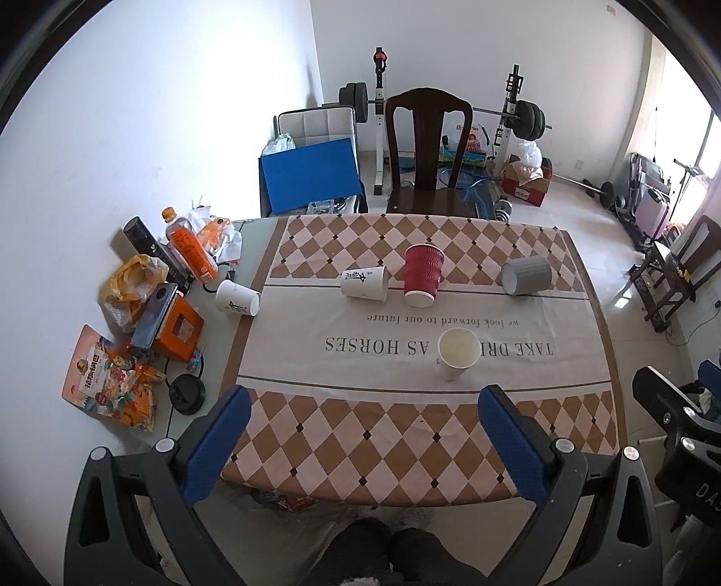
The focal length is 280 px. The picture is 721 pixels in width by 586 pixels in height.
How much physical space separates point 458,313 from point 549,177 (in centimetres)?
206.9

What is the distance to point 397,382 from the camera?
19.48 inches

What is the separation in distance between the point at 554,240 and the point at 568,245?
0.056 meters

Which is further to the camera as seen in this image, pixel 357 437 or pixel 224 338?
pixel 224 338

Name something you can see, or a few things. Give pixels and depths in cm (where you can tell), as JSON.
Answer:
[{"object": "barbell rack", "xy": [514, 117], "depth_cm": 148.1}, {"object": "orange bottle", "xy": [189, 248], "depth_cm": 55.3}, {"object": "dark wooden chair", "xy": [428, 149], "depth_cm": 118.7}, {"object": "snack bag", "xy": [108, 379]}, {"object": "orange box", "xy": [178, 327], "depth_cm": 50.1}, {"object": "grey ribbed cup", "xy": [526, 281], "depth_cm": 52.4}]

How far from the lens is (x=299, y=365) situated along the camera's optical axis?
525mm

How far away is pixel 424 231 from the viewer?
0.706 metres

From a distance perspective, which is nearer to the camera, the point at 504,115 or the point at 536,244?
the point at 536,244

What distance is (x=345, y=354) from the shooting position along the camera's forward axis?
533 mm

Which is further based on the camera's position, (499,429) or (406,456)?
(406,456)

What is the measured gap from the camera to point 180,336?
50.6 centimetres

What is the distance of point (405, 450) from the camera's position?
42.6 centimetres

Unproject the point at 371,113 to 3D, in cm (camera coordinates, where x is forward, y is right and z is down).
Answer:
(186.9, 7.1, -156.8)

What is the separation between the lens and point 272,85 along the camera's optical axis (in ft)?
3.387

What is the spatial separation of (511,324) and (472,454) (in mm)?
289

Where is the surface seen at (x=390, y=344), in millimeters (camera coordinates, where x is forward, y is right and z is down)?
(539, 56, 77)

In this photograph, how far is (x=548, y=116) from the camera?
63.73 inches

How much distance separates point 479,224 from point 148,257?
33.63 inches
